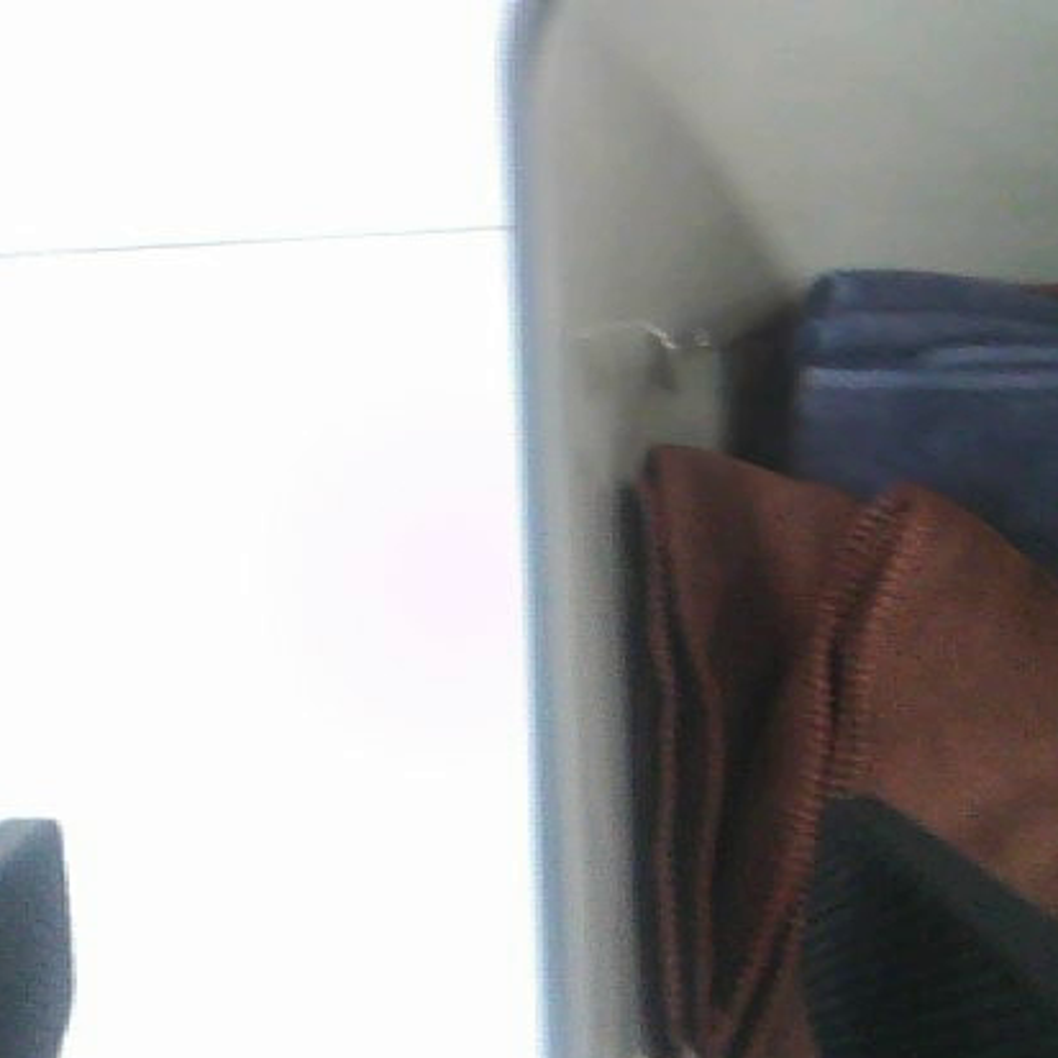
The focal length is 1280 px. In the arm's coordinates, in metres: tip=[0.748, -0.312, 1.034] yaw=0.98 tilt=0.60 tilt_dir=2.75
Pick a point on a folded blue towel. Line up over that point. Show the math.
Folded blue towel: at (1043, 385)
Spot straight below the gripper: (524, 870)
Error right in the image ≈ 0.144 m
Error up in the image ≈ 0.129 m
Image right, in the arm's axes = (cos(yaw), sin(yaw)) = (cos(0.98), sin(0.98)) = (0.557, 0.830)
Image up, in the arm's axes = (-sin(yaw), cos(yaw)) = (-0.830, 0.557)
Move = error right × image right + error up × image up = 0.144 × (0.557, 0.830) + 0.129 × (-0.830, 0.557) = (-0.027, 0.191) m
New position = tip + move = (0.748, -0.312) + (-0.027, 0.191) = (0.721, -0.121) m
Distance to move = √((-0.027)² + 0.191²) = 0.193 m
Already lined up (within 0.02 m)? 0.193 ≥ 0.02, so no
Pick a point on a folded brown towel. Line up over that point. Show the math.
Folded brown towel: at (890, 746)
Spot straight below the gripper: (524, 870)
Error right in the image ≈ 0.085 m
Error up in the image ≈ 0.028 m
Image right, in the arm's axes = (cos(yaw), sin(yaw)) = (cos(0.98), sin(0.98)) = (0.557, 0.830)
Image up, in the arm's axes = (-sin(yaw), cos(yaw)) = (-0.830, 0.557)
Move = error right × image right + error up × image up = 0.085 × (0.557, 0.830) + 0.028 × (-0.830, 0.557) = (0.024, 0.086) m
New position = tip + move = (0.748, -0.312) + (0.024, 0.086) = (0.772, -0.226) m
Distance to move = √(0.024² + 0.086²) = 0.089 m
Already lined up (within 0.02 m)? 0.089 ≥ 0.02, so no
